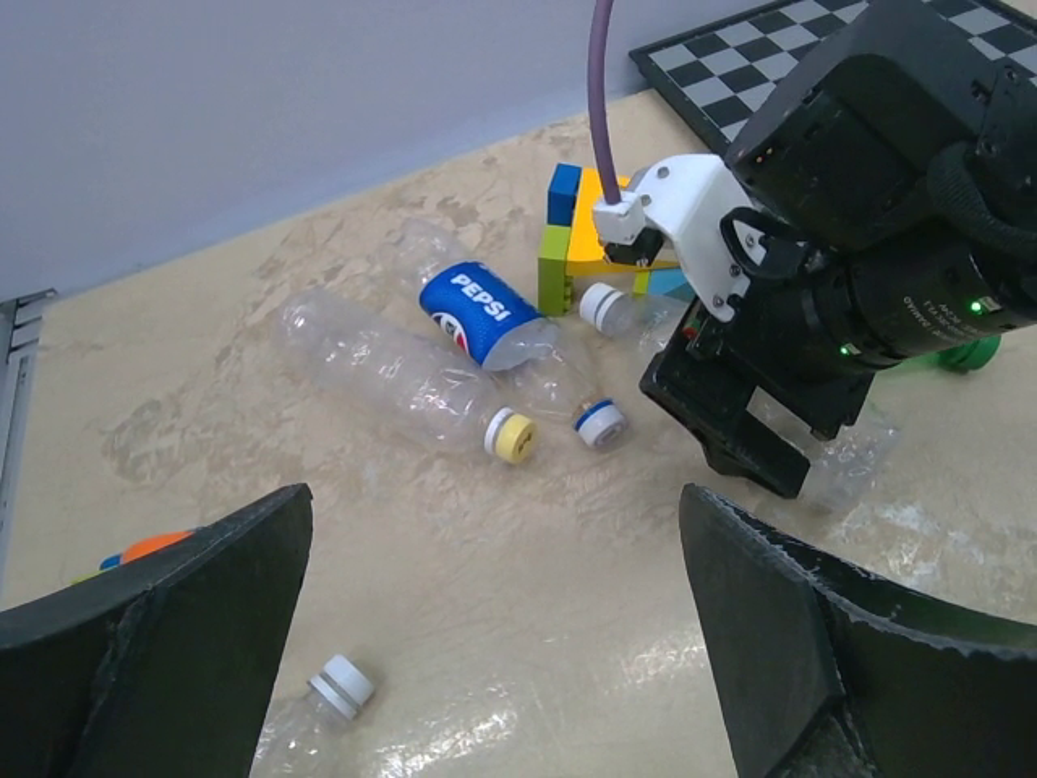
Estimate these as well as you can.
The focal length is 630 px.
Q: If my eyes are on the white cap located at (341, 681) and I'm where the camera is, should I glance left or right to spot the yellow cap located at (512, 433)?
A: Right
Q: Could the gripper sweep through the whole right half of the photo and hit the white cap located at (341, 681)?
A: No
